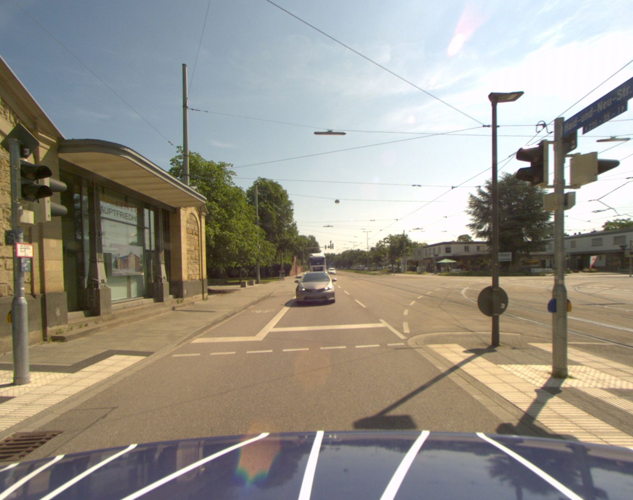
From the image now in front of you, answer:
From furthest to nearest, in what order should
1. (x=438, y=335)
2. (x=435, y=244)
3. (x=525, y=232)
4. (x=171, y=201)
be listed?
1. (x=435, y=244)
2. (x=525, y=232)
3. (x=171, y=201)
4. (x=438, y=335)

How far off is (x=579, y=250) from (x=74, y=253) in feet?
251

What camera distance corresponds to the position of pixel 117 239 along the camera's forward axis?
404 inches

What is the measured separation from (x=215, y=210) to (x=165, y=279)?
8.57 meters

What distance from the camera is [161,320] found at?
10127 millimetres

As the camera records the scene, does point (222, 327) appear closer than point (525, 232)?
Yes

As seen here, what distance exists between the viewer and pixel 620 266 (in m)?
53.1

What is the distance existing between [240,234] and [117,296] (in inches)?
450

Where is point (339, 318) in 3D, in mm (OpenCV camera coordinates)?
(760, 2329, 10321)

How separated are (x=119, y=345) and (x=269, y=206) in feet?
113

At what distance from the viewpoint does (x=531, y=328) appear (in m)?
8.07

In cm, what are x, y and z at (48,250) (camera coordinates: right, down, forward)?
(-689, 4, 812)

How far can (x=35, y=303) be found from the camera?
6294mm

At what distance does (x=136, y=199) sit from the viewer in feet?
35.0

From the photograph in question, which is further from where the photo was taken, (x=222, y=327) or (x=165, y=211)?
(x=165, y=211)

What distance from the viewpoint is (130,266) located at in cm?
1054

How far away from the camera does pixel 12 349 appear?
19.0 feet

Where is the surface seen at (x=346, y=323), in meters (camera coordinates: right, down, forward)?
(0.94, 2.29, 9.52)

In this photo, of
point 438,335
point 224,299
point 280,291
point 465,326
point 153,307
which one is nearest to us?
point 438,335

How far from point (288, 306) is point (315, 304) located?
127 centimetres

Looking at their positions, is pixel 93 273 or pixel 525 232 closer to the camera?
pixel 93 273

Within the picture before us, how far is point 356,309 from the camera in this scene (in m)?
12.0

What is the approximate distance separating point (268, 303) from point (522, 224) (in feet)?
172
